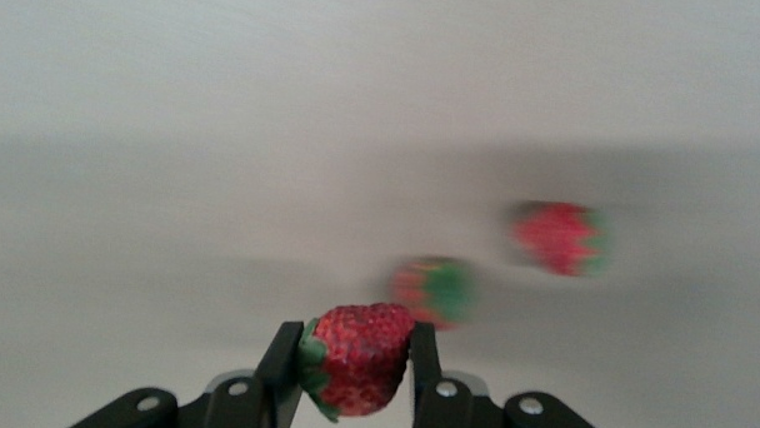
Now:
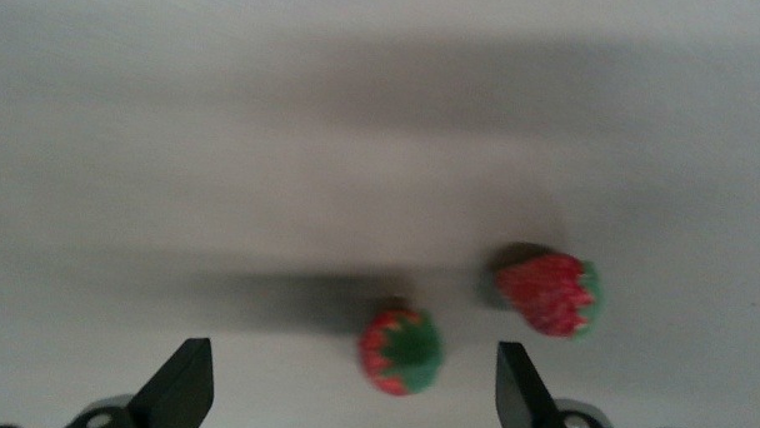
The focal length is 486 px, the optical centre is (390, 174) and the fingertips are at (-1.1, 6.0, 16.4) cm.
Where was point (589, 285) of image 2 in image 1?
[594, 223]
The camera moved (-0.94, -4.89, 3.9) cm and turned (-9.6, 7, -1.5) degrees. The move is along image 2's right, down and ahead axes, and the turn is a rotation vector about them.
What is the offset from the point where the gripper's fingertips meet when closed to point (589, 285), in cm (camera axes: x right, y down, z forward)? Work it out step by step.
Match in image 1: (594, 223)
Lens distortion: small
With the camera's turn undone = (594, 223) rotated by (9.6, -7, 1.5) degrees = (526, 145)
Disparity in y = 145 - 285 = -140 px
Pixels from centre = 145 - 174 = -29 px
Depth = (focal length · move down - pixels from centre · move ahead) / disparity = (486 · (-4.89) - (-29) · 3.9) / (-140) = (-2376.54 - (-113.1)) / (-140) = -2263.44 / (-140) = 16.2 cm
Right of the camera = (x - centre x) · depth / focal length = (589 - 390) · 16.2 / 486 = 6.6 cm
Down from the camera = (y - centre y) · depth / focal length = (285 - 174) · 16.2 / 486 = 3.7 cm
Offset = (right, down, depth) - fingertips = (6.6, 3.7, 16.2) - (-1.1, 6.0, 16.4) = (7.7, -2.3, -0.2) cm
Between the fingers? no
